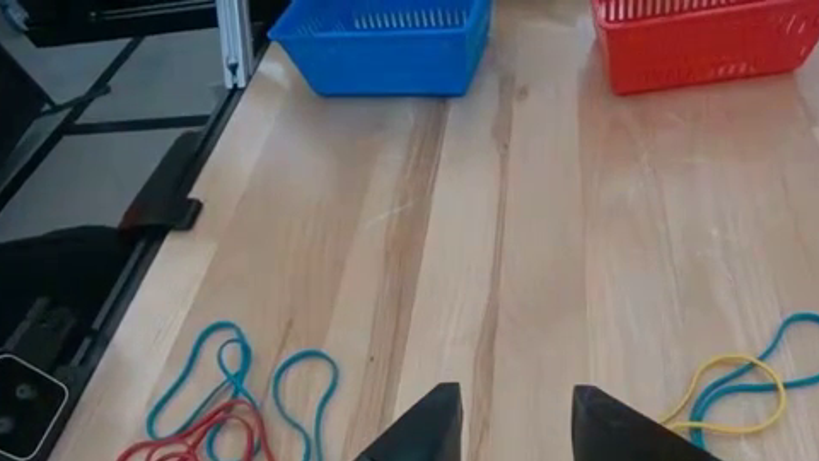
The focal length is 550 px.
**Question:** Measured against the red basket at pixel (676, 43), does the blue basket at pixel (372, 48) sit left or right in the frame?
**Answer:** left

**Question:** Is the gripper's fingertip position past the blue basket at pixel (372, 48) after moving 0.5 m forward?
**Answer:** yes

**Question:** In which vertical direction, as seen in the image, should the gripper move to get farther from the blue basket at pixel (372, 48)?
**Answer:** down

